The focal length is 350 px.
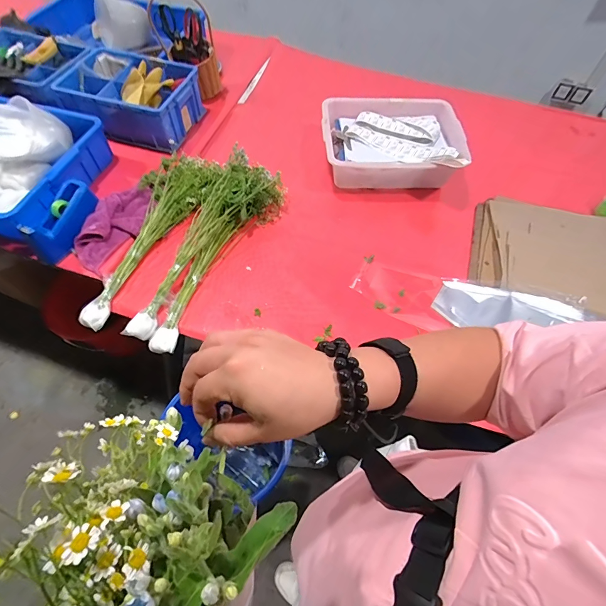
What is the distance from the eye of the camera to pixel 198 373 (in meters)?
0.308

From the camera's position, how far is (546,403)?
0.954 feet

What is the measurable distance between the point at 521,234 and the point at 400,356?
842 millimetres

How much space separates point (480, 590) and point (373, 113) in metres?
1.183

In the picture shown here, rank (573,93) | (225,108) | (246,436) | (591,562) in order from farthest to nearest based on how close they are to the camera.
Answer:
1. (573,93)
2. (225,108)
3. (246,436)
4. (591,562)

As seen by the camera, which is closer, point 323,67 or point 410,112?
point 410,112

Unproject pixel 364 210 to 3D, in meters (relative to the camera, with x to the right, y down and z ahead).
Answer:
(0.193, -0.289, 1.103)

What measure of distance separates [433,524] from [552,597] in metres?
0.119

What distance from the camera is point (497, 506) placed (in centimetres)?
23.0

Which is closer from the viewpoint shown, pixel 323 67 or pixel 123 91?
pixel 123 91

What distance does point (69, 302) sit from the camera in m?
1.344

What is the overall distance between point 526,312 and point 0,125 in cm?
143.6

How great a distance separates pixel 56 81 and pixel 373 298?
1109 millimetres

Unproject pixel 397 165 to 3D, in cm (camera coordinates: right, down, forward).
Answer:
(26.0, -37.9, 97.4)

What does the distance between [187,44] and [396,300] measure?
1019 mm

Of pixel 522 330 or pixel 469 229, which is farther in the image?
pixel 469 229

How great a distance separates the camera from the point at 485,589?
21.0cm

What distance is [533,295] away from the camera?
843mm

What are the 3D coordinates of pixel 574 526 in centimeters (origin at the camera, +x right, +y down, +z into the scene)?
(14.9, 12.3, 19.4)

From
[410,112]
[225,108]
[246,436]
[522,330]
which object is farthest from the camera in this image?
[225,108]

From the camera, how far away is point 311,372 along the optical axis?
27.9 centimetres

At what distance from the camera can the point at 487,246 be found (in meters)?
0.954

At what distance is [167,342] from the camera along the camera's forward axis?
76.9cm
